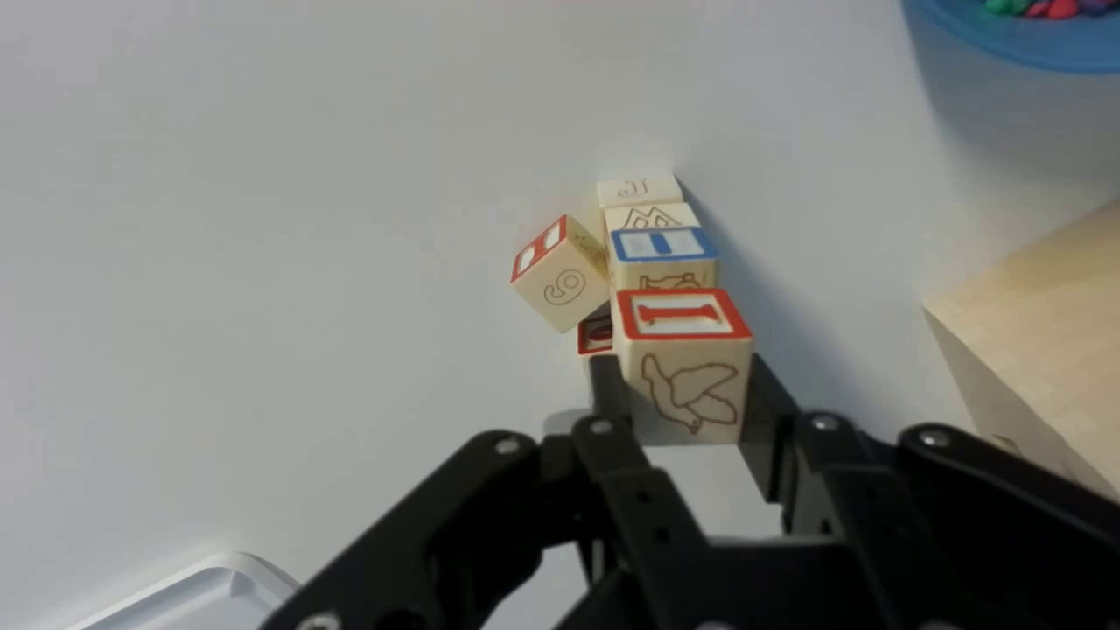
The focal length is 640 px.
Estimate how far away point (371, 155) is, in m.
0.250
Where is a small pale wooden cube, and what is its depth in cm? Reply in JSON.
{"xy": [688, 372], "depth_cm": 15.4}
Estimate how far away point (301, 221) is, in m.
0.263
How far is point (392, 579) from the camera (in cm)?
8.7
